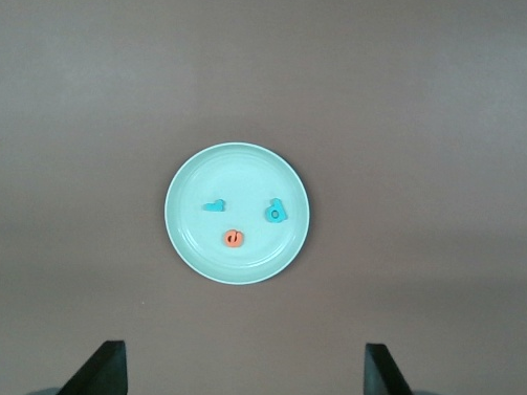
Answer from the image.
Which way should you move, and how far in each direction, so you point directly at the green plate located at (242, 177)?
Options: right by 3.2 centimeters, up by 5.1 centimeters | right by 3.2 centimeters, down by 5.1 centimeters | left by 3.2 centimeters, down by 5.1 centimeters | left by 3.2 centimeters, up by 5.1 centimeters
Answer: left by 3.2 centimeters, up by 5.1 centimeters
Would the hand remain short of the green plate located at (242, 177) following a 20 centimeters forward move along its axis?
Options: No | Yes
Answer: Yes
